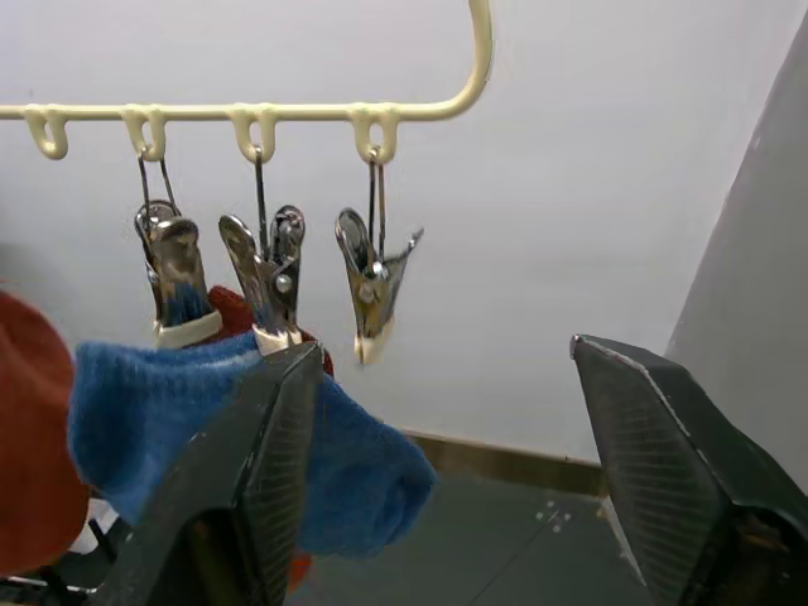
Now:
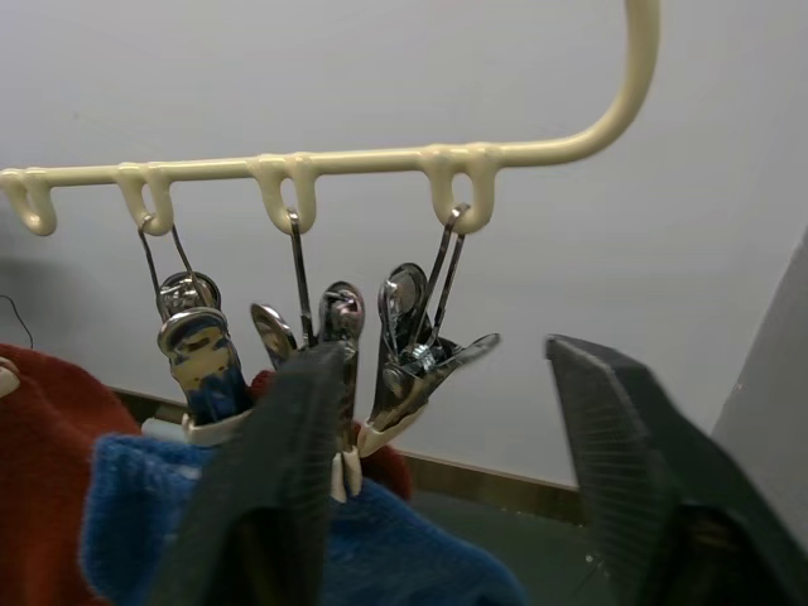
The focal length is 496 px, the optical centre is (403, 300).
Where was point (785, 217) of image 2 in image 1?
[711, 196]
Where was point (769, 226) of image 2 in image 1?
[697, 204]
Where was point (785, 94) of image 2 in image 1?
[709, 83]
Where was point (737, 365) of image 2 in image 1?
[672, 332]
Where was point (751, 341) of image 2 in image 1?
[683, 310]
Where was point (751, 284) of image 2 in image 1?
[683, 257]
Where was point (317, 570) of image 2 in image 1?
on the gripper
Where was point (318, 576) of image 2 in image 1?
on the gripper
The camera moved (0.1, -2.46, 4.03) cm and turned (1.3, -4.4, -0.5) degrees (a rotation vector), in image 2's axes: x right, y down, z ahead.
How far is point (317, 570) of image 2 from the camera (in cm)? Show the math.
Same point in image 1: it moves with the camera, so can't triangulate
Estimated depth: about 7.8 cm
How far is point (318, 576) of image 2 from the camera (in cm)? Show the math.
Same point in image 1: it moves with the camera, so can't triangulate
Estimated depth: about 7.9 cm
